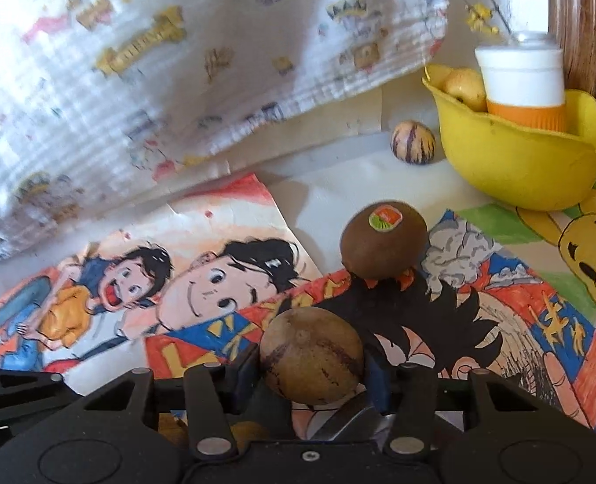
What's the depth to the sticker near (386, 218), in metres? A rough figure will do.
0.20
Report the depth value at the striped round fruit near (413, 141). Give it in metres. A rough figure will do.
0.32
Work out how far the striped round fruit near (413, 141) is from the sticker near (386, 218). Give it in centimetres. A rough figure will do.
16
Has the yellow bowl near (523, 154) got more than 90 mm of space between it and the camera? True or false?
true
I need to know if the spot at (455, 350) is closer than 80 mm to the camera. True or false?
false
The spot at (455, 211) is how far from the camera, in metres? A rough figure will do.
0.27
